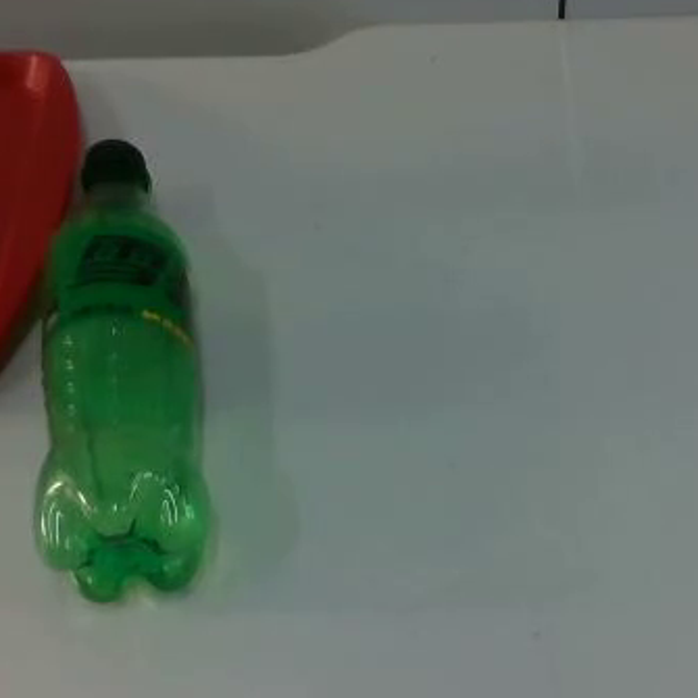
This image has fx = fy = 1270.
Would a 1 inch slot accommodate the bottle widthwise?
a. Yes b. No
b
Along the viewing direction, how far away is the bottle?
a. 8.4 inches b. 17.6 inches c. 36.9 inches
b
